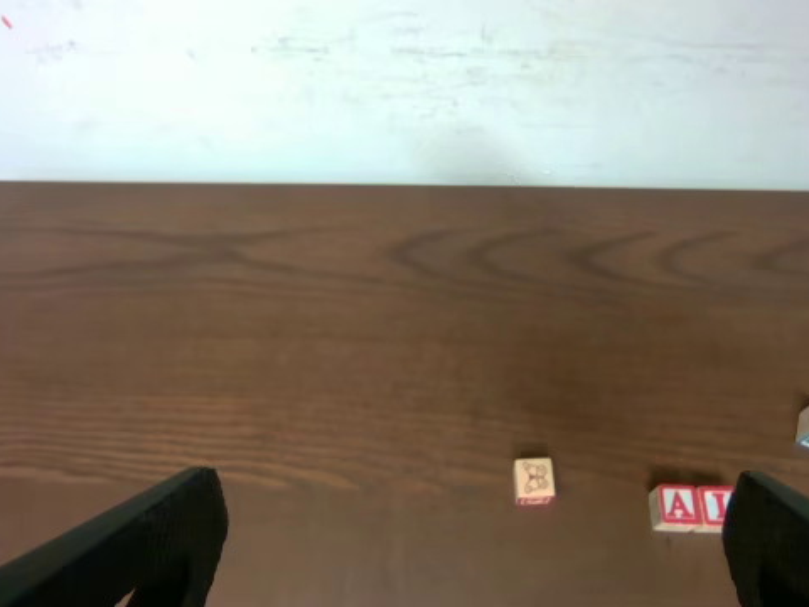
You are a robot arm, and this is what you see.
The camera's distance to the red-white block at pixel (675, 503) comes out to 43.0 cm.
The red-white block at pixel (675, 503) measures 3.6 cm across.
